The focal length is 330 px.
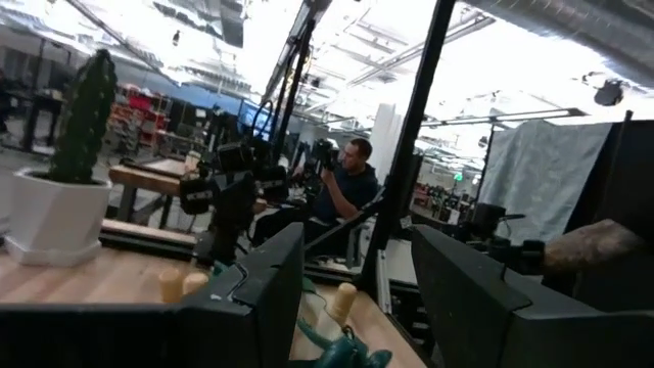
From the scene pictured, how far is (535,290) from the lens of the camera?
6.4 centimetres

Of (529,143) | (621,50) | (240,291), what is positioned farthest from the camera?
(621,50)

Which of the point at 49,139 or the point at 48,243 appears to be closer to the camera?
the point at 48,243

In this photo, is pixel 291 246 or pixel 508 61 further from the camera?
pixel 508 61

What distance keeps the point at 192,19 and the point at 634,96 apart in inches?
217.82

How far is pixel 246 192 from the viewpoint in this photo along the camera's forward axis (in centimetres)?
56.7

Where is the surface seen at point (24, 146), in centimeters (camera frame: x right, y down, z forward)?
(-443.7, -58.5, 476.0)

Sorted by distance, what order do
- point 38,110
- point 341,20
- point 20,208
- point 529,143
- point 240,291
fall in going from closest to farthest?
point 240,291
point 20,208
point 529,143
point 341,20
point 38,110

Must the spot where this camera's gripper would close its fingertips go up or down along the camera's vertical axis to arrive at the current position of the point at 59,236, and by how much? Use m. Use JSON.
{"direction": "down", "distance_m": 0.064}

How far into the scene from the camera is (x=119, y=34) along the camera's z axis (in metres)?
4.980

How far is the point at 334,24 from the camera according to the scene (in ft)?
13.510

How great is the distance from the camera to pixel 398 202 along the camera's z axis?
81.9 centimetres

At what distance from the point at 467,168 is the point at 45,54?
640.1cm

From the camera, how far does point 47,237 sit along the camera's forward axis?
1.755 ft

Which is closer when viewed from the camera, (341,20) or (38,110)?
(341,20)

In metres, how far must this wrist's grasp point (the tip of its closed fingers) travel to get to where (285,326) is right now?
0.038

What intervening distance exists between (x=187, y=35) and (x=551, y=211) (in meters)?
5.371

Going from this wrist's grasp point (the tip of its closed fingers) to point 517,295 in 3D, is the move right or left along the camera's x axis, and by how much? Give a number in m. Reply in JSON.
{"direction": "right", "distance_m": 0.025}

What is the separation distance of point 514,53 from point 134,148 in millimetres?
5307

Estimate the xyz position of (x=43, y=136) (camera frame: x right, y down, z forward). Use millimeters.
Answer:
(-4253, -751, 4870)

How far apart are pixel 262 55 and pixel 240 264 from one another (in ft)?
18.284

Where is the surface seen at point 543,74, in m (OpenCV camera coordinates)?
(2.436, -1.284, 3.730)

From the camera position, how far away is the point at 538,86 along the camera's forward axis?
3956mm

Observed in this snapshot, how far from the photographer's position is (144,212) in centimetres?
219.7

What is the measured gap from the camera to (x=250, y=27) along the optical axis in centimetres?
444.9

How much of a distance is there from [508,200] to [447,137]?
9.159 ft

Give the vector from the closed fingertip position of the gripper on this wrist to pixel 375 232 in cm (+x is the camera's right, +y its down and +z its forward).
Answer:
(10.5, 9.4, 71.6)
